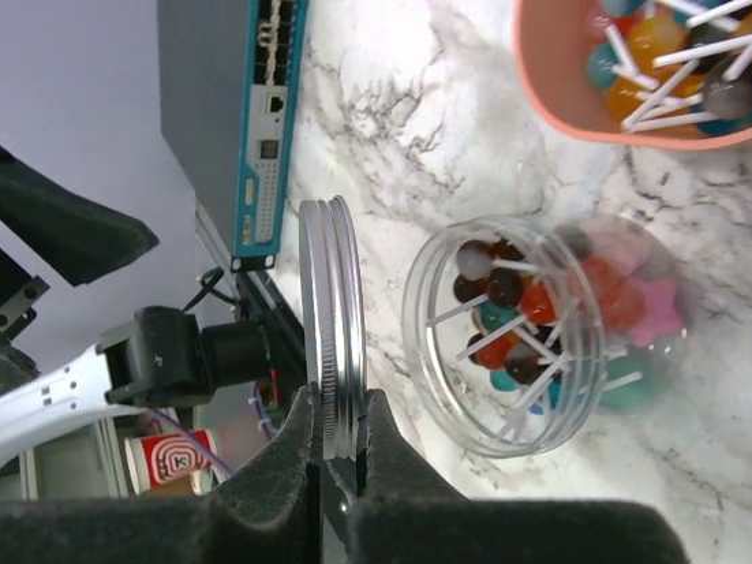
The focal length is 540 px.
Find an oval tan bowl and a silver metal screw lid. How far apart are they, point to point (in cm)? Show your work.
Oval tan bowl: pixel (550, 44), depth ≈ 17.2 cm
Silver metal screw lid: pixel (329, 246), depth ≈ 14.2 cm
Offset in the image plane ≈ 9.9 cm
Depth offset = 17.2 - 14.2 = 3.0 cm
Straight-line distance = sqrt(offset in the image plane^2 + depth offset^2) = sqrt(9.9^2 + 3.0^2) = 10.3 cm
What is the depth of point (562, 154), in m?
0.213
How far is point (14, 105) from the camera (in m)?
0.573
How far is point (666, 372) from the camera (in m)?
0.190
